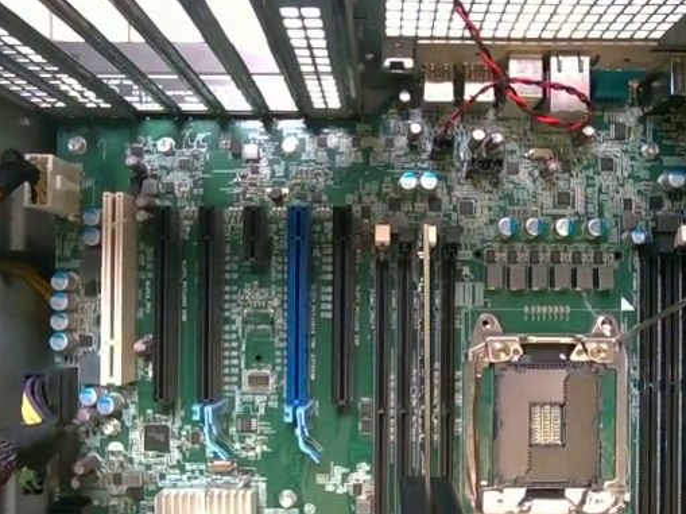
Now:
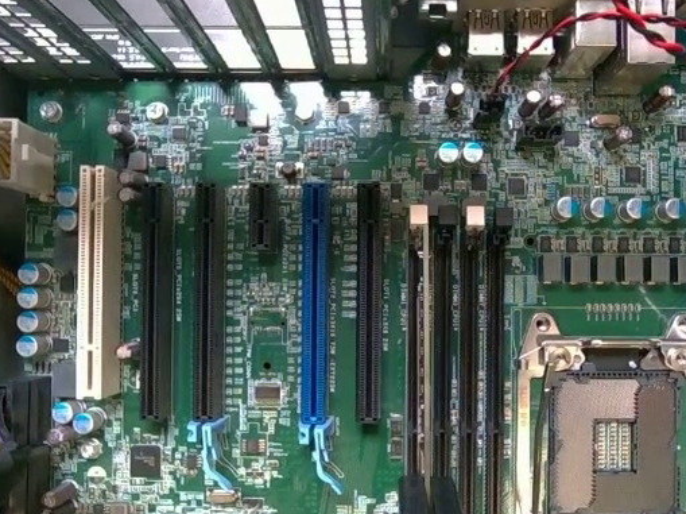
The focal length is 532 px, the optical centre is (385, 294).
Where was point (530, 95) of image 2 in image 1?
[475, 133]
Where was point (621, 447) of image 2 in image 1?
[553, 425]
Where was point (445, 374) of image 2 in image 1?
[406, 364]
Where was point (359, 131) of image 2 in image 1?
[335, 162]
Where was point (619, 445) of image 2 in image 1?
[551, 424]
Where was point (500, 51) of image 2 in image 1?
[450, 98]
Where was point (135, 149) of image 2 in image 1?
[147, 176]
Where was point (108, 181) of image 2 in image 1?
[126, 205]
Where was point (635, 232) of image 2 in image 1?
[565, 246]
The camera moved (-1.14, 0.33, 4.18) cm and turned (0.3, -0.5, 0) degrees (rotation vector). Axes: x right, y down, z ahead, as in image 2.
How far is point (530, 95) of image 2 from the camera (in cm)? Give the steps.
Match in image 1: (475, 133)
Lens distortion: small
Corrected for the turn = (475, 133) rotated by (-0.3, 0.5, 0) degrees = (480, 136)
Disparity in x = 480 - 530 = -50 px
Pixels from centre = 480 - 385 = 95 px
Depth = (focal length * move right - pixels from centre * move ahead) / disparity = (532 * (-1.14) - 95 * 4.18) / (-50) = (-606.48 - 397.1) / (-50) = -1003.58 / (-50) = 20.1 cm
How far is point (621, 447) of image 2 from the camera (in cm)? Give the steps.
Match in image 1: (553, 425)
Lens distortion: small
Corrected for the turn = (553, 425) rotated by (-0.3, 0.5, 0) degrees = (558, 428)
Disparity in x = 558 - 621 = -63 px
Pixels from centre = 558 - 385 = 173 px
Depth = (focal length * move right - pixels from centre * move ahead) / disparity = (532 * (-1.14) - 173 * 4.18) / (-63) = (-606.48 - 723.14) / (-63) = -1329.62 / (-63) = 21.1 cm
